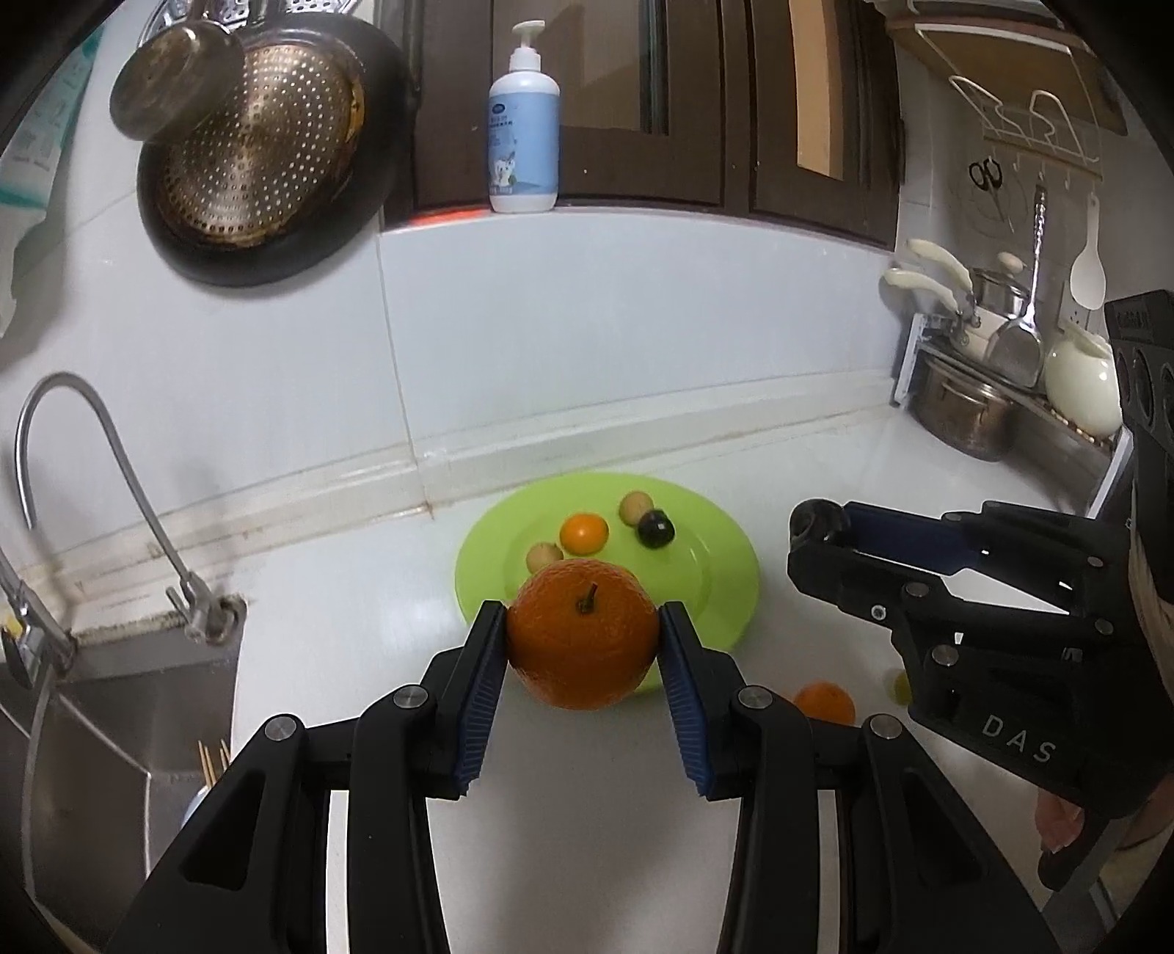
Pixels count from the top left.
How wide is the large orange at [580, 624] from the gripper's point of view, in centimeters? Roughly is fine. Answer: 4
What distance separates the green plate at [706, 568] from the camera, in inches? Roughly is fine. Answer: 13
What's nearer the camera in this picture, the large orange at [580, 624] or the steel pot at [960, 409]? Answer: large orange
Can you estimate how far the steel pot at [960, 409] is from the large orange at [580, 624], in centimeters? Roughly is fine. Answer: 68
